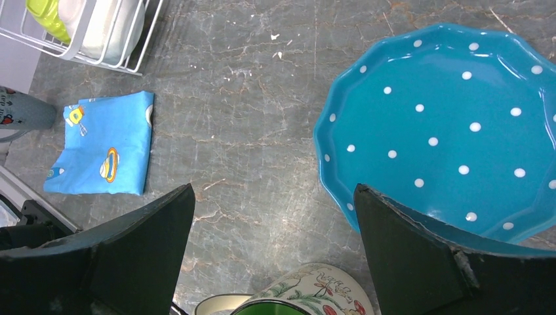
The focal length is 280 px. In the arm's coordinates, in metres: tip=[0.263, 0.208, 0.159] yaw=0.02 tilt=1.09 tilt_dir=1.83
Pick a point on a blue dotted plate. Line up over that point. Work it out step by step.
Blue dotted plate: pixel (435, 126)
Where the gripper would land: (329, 195)
Gap right in the picture ≈ 0.091 m
Gap up in the picture ≈ 0.059 m
Picture right, in the arm's axes = (cos(yaw), sin(yaw)) = (cos(0.02), sin(0.02)) = (1.000, 0.020)
Picture up, in the arm's axes = (-sin(yaw), cos(yaw)) = (-0.020, 1.000)
Move = gap right · picture right + gap up · picture up = 0.091 · (1.000, 0.020) + 0.059 · (-0.020, 1.000) = (0.090, 0.061) m
Goal = tip + move = (0.263, 0.208) + (0.090, 0.061) = (0.353, 0.269) m
Distance to move = √(0.090² + 0.061²) = 0.109 m
Lined up already (within 0.02 m)? 0.109 ≥ 0.02, so no
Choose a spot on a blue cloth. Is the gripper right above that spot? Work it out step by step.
Blue cloth: pixel (101, 164)
Where the gripper would land: (329, 195)
Gap right in the picture ≈ -0.334 m
Gap up in the picture ≈ 0.047 m
Picture right, in the arm's axes = (cos(yaw), sin(yaw)) = (cos(0.02), sin(0.02)) = (1.000, 0.020)
Picture up, in the arm's axes = (-sin(yaw), cos(yaw)) = (-0.020, 1.000)
Move = gap right · picture right + gap up · picture up = -0.334 · (1.000, 0.020) + 0.047 · (-0.020, 1.000) = (-0.335, 0.040) m
Goal = tip + move = (0.263, 0.208) + (-0.335, 0.040) = (-0.072, 0.248) m
Distance to move = √((-0.335)² + 0.040²) = 0.337 m
Lined up (within 0.02 m)? 0.337 ≥ 0.02, so no
